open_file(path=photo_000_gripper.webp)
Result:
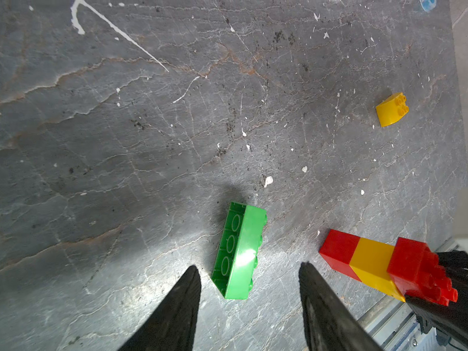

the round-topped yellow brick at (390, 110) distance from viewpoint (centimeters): 26.9
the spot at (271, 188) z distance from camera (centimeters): 19.6
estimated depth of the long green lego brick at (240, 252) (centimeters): 14.6
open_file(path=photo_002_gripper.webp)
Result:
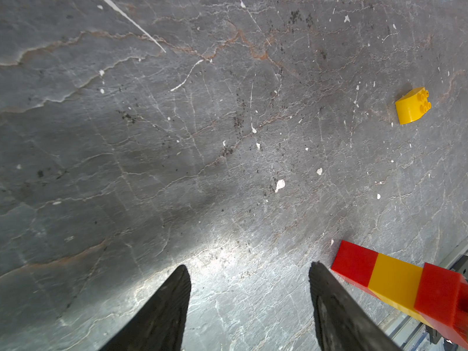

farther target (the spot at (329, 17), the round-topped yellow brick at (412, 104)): round-topped yellow brick at (412, 104)
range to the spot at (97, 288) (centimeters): 11.8
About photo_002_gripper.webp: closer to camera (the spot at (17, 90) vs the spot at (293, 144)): spot at (17, 90)
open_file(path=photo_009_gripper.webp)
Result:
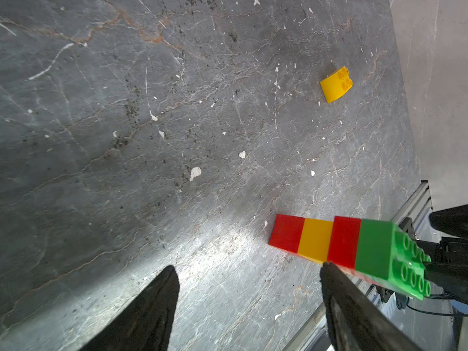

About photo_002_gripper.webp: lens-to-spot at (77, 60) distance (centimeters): 11.1
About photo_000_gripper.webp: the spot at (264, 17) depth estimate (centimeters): 19.6
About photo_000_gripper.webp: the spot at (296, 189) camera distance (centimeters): 21.0
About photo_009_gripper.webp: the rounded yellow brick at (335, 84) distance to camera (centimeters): 26.2
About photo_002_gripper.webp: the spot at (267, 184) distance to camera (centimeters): 16.4
